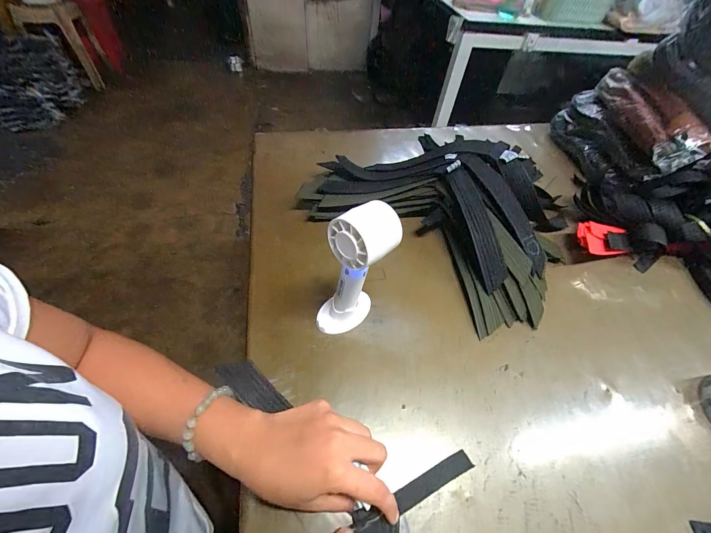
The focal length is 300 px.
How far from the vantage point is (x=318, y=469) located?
22.8 cm

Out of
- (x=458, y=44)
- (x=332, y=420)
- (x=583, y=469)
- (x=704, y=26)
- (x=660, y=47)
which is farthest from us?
(x=458, y=44)

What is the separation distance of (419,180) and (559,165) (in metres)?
0.34

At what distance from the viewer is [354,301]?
1.112ft

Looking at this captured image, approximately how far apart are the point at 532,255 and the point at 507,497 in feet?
0.89

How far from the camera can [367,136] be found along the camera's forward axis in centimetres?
65.2

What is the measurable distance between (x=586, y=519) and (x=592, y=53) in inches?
66.67

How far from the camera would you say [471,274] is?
0.42 m

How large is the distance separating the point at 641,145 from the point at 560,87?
126.9cm

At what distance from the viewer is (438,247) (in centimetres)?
44.5

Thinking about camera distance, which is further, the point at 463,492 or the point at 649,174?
the point at 649,174

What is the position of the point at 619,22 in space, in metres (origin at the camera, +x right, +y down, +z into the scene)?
(1.009, -0.933, 1.163)

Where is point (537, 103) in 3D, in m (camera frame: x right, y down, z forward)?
(0.921, -0.824, 1.534)

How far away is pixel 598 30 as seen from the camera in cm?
116.4

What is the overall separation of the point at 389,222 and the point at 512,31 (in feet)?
4.10

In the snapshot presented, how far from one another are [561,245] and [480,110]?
4.437ft

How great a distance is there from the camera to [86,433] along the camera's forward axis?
18.8 cm

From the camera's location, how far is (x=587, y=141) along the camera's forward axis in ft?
1.92

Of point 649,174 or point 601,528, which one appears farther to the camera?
point 649,174

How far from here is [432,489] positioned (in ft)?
0.90

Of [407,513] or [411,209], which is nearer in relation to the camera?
[407,513]

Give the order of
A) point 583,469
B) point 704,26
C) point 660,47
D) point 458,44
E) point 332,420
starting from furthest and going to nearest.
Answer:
point 458,44
point 660,47
point 704,26
point 583,469
point 332,420

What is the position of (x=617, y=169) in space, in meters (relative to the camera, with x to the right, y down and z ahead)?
(0.444, -0.165, 0.515)
